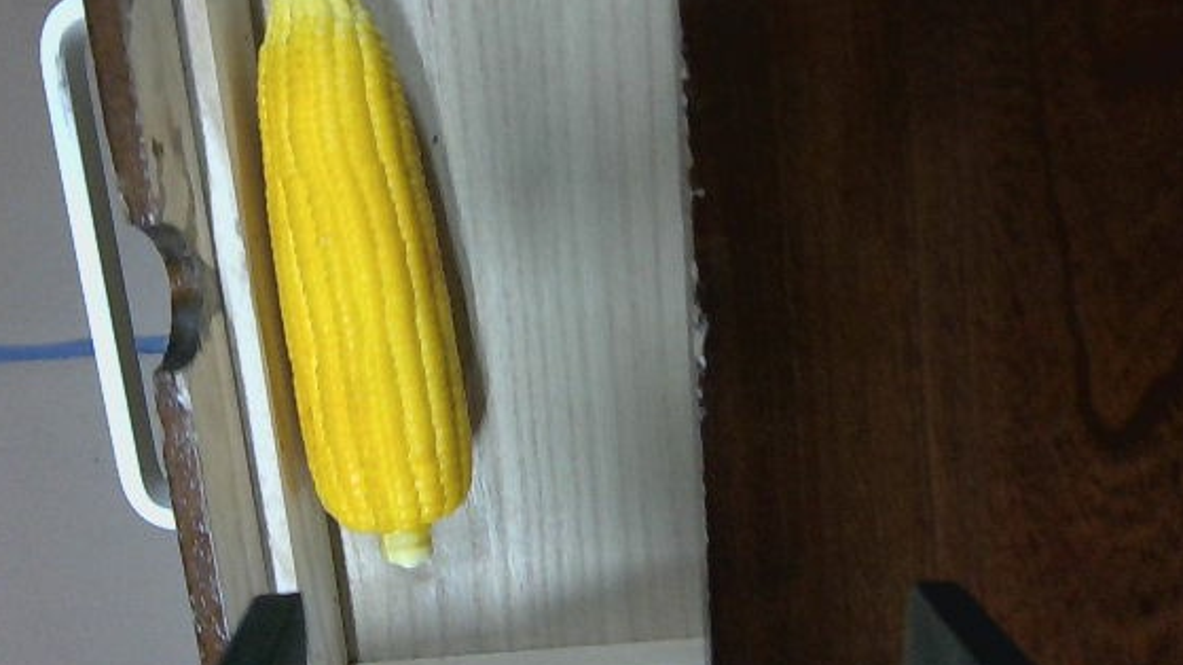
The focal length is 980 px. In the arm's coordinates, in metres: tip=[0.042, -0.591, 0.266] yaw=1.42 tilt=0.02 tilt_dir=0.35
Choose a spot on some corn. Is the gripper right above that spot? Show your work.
Corn: at (369, 322)
Going straight down, the gripper lands at: (558, 368)
Error right in the picture ≈ -0.055 m
Error up in the picture ≈ 0.024 m
Picture right, in the arm's axes = (cos(yaw), sin(yaw)) = (cos(1.42), sin(1.42)) = (0.150, 0.989)
Picture up, in the arm's axes = (-sin(yaw), cos(yaw)) = (-0.989, 0.150)
Move = error right × picture right + error up × picture up = -0.055 × (0.150, 0.989) + 0.024 × (-0.989, 0.150) = (-0.032, -0.051) m
Goal = tip + move = (0.042, -0.591) + (-0.032, -0.051) = (0.010, -0.642) m
Length of the move = √((-0.032)² + (-0.051)²) = 0.060 m
Lined up (within 0.02 m)? 0.060 ≥ 0.02, so no
